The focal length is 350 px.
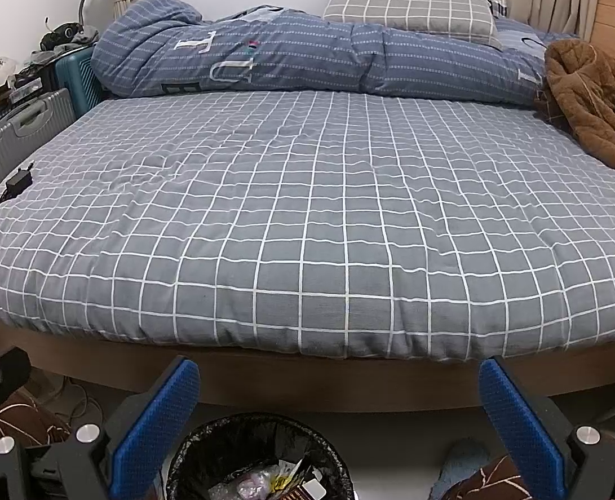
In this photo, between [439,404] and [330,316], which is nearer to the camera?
[330,316]

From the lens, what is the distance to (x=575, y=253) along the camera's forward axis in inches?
14.87

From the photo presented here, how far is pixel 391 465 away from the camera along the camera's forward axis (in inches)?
25.37

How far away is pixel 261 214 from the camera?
477 mm

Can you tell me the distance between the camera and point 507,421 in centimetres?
8.0

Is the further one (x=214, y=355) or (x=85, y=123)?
(x=85, y=123)

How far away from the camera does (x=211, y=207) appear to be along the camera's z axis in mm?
504

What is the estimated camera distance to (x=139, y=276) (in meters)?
0.392

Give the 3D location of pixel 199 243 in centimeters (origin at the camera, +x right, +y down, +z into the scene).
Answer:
(-13.7, -0.9, 42.6)

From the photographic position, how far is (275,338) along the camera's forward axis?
0.368m

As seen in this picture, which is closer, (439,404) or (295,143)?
(439,404)

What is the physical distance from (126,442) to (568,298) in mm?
464

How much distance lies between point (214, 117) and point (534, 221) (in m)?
0.772

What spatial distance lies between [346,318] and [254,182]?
0.292 m

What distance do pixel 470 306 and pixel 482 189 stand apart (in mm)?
262

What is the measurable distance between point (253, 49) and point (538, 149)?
0.853 metres

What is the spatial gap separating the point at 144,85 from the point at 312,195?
3.193ft

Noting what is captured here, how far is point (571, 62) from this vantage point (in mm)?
728

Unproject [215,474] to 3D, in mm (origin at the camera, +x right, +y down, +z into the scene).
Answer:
(-177, 402, 520)

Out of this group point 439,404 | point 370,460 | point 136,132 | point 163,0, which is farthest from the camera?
point 163,0

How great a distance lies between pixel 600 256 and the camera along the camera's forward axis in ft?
1.208

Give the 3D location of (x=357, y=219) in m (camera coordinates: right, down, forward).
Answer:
(0.065, -0.040, 0.452)

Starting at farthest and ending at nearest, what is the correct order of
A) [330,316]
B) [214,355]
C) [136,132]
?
[136,132] > [214,355] > [330,316]
